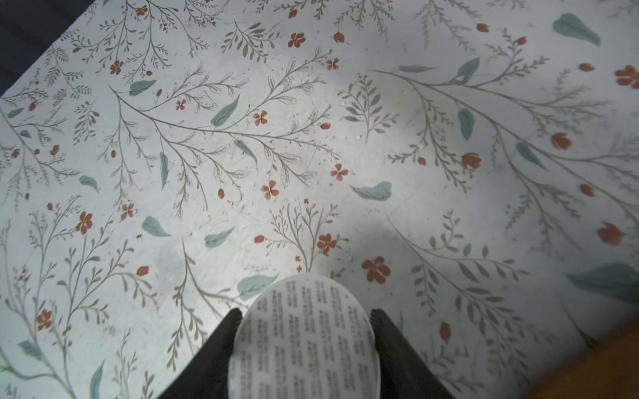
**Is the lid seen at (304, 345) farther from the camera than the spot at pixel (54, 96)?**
no

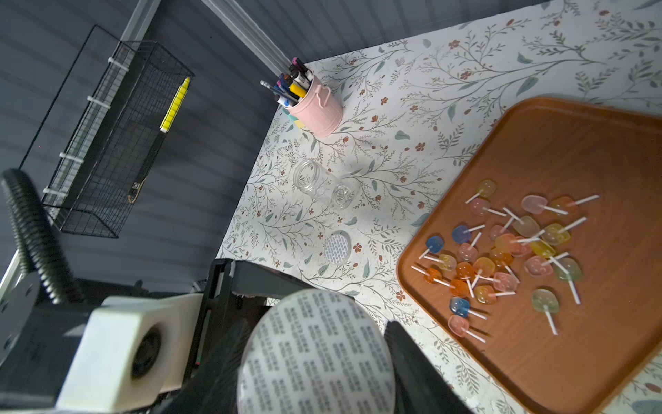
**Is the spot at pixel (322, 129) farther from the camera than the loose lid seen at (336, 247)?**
yes

